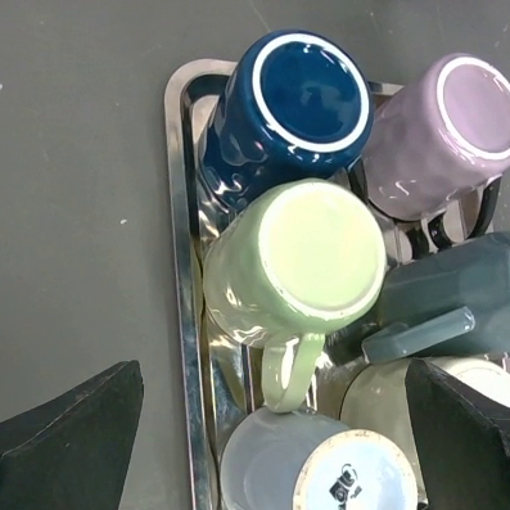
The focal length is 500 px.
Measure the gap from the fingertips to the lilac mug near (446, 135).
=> Around 8.7 inches, I'd say.
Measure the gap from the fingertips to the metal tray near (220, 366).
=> Around 6.7 inches, I'd say.
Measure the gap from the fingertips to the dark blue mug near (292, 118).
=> Around 6.6 inches, I'd say.
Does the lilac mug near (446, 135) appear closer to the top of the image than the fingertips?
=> Yes.
